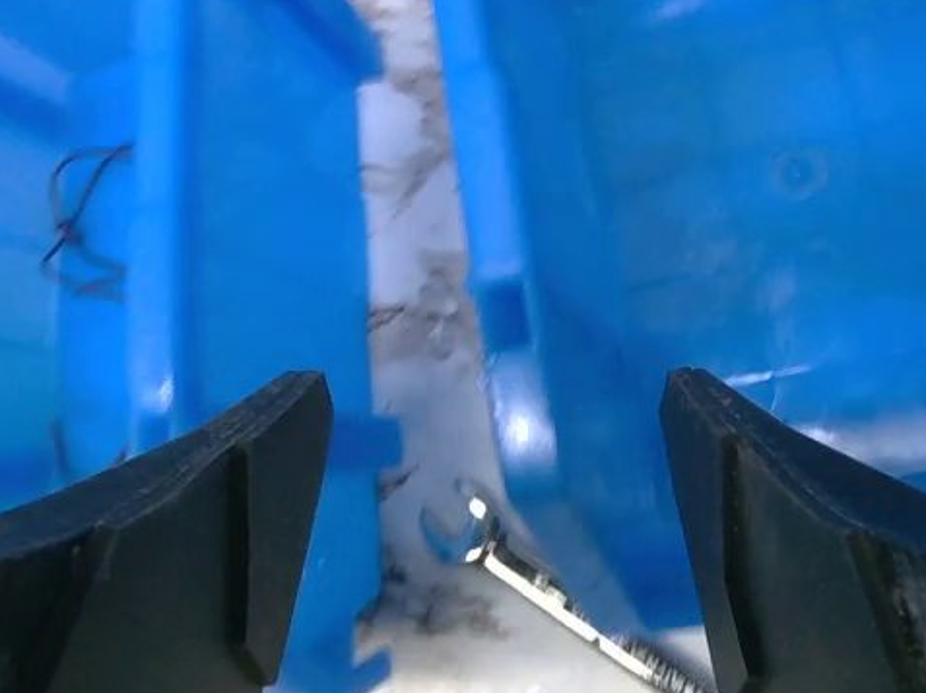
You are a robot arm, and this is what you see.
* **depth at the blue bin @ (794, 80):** 236mm
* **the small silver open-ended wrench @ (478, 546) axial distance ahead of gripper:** 10mm
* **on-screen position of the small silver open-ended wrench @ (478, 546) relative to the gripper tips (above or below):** below
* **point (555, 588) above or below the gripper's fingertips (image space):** below
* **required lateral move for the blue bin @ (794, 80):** right
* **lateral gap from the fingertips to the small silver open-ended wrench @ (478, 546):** 8mm left
